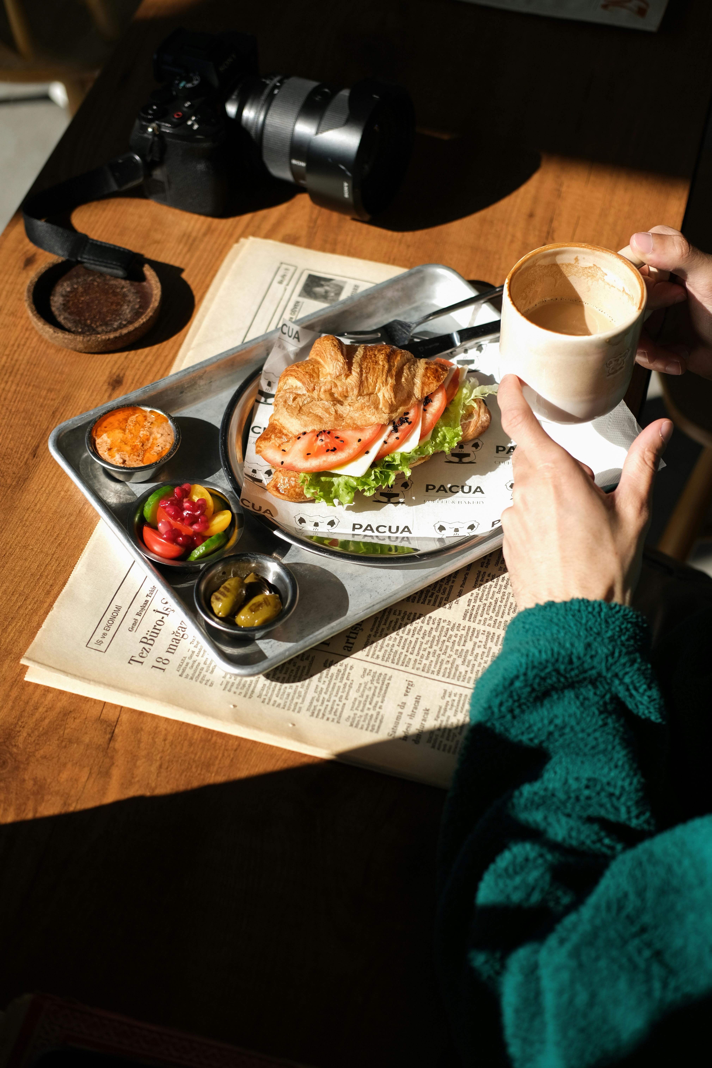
the paper food liner located at (433, 482) depth from viewpoint: 69.9 centimetres
estimated depth of the newspaper page located at (326, 683): 62.4 centimetres
the croissant sandwich located at (364, 419) depth (from camera): 69.1 centimetres
the stainless steel tray located at (200, 463) vs the spot at pixel (232, 215) closest: the stainless steel tray located at (200, 463)
the spot at pixel (666, 204) depth: 84.9 centimetres
more distant of the spot at pixel (454, 641) / the camera located at (267, 130): the camera located at (267, 130)
